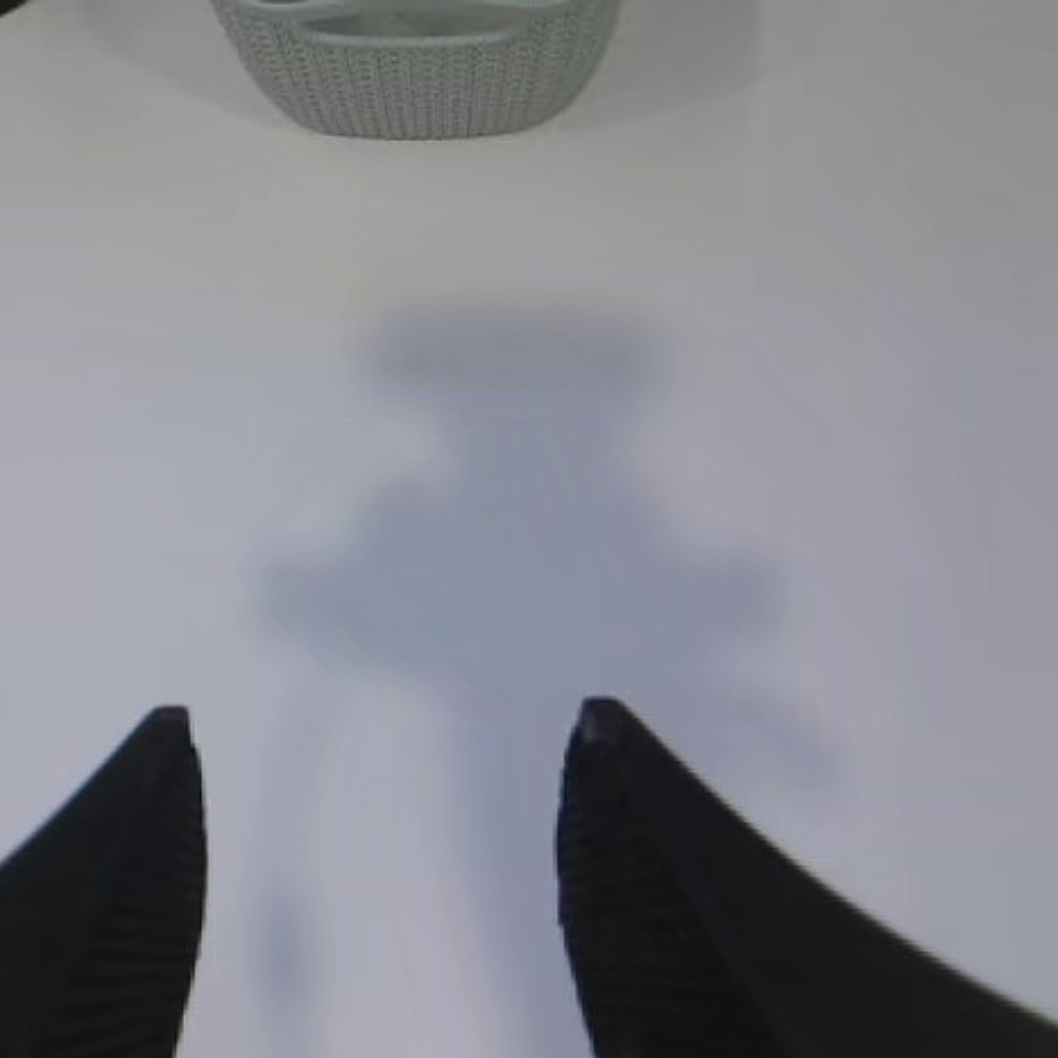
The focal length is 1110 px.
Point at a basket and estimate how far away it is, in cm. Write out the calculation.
Position in the image: (415, 50)
Edges: (245, 70), (596, 70)
Apparent span = 596 - 245 = 351 px
Physical span ≈ 13.0 cm
Depth = focal length × physical span / apparent span = 1110 × 13.0 / 351 = 41.1 cm
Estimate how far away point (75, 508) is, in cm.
41.4
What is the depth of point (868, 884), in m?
0.359
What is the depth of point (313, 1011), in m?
0.361
